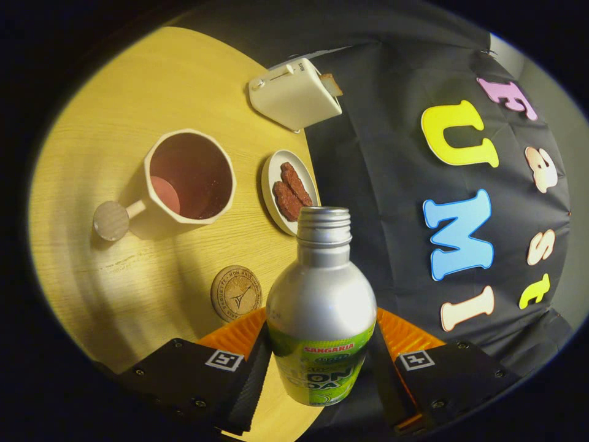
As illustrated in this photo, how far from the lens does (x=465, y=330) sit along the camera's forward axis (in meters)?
0.50

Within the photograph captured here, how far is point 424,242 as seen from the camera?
1.912 ft

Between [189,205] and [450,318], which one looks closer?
[189,205]

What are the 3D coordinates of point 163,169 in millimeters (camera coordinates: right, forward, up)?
(-131, 162, 59)

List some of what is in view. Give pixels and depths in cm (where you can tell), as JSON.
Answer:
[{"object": "worktop", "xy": [110, 295]}, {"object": "coaster", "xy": [236, 293], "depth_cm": 25.3}, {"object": "cup", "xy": [190, 181], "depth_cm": 18.3}, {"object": "uncapped bottle", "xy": [322, 307], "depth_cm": 8.6}]

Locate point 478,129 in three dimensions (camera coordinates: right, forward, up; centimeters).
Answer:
(67.4, 44.0, 42.4)

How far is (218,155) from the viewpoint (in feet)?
0.51

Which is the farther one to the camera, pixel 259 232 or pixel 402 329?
pixel 259 232

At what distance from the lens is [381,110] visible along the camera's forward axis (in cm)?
59.4

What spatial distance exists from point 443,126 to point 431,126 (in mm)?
52

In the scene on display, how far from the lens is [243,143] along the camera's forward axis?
0.35 m

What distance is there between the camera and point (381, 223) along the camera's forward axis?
2.096 ft

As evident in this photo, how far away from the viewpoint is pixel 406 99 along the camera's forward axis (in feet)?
1.79

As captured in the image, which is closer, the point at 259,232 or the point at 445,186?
the point at 259,232

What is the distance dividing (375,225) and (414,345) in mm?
620

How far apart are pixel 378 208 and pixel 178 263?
24.21 inches

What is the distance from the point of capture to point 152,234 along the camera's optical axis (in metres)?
0.16

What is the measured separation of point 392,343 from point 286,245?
0.32 metres
